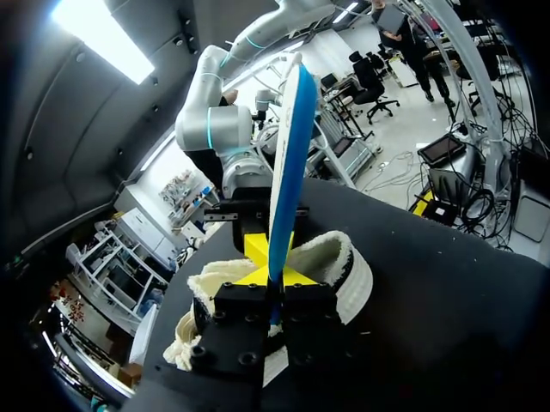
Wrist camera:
**Question:** Give the range difference of the surface at (202, 183) relative to the surface at (363, 135). Give it in m.
**Answer:** 2.51 meters

**Question:** I need the actual distance from the surface at (140, 126) to the surface at (363, 135), not the on-screen one. Give it in m.
**Answer:** 4.98 meters

**Question:** Say the depth of the surface at (213, 240). Give it in m.
**Answer:** 0.61 meters

**Question:** If you measured from the camera, would the surface at (326, 220) or the surface at (140, 126) be closer?
**Answer:** the surface at (326, 220)

